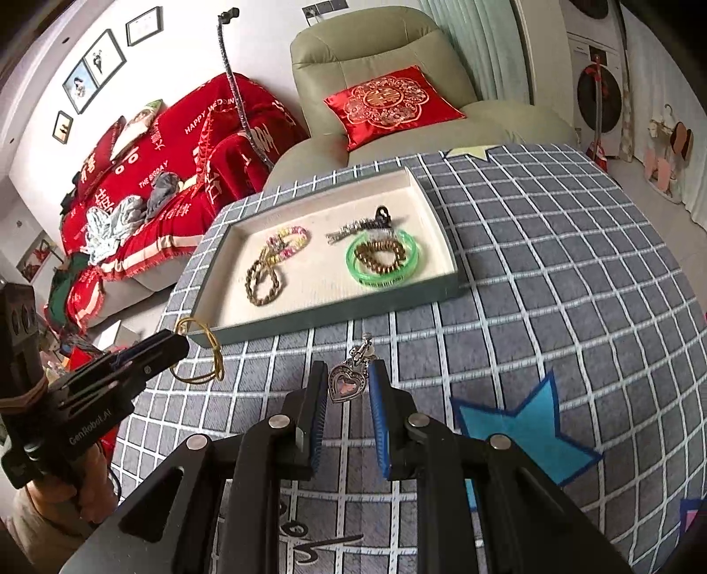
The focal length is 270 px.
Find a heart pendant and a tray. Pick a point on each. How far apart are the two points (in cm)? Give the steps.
Heart pendant: at (347, 383), depth ≈ 12.8 cm
Tray: at (320, 293), depth ≈ 28.2 cm
Gap in the image plane ≈ 5.5 cm
Depth gap = 28.2 − 12.8 = 15.4 cm
Straight-line distance = √(gap in the image plane² + depth gap²) = √(5.5² + 15.4²) = 16.4 cm
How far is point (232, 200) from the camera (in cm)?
89.9
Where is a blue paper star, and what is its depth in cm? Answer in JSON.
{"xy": [531, 425], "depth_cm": 14.5}
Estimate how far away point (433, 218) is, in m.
0.266
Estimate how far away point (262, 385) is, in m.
0.240
